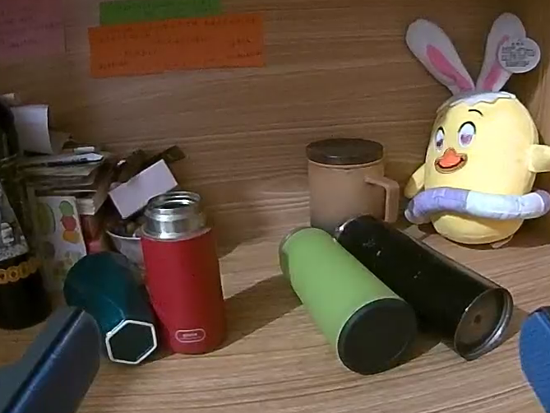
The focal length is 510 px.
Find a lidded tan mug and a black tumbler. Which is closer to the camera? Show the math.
Lidded tan mug: pixel (348, 183), depth ≈ 55.6 cm
Black tumbler: pixel (422, 286), depth ≈ 40.0 cm
Comparison: 40.0 < 55.6
Answer: black tumbler
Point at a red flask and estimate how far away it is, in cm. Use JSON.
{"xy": [182, 284], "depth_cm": 37.5}
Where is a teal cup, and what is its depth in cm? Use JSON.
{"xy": [114, 319], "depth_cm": 36.0}
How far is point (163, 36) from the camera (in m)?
0.566
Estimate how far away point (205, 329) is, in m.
0.391
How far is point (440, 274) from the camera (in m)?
0.401
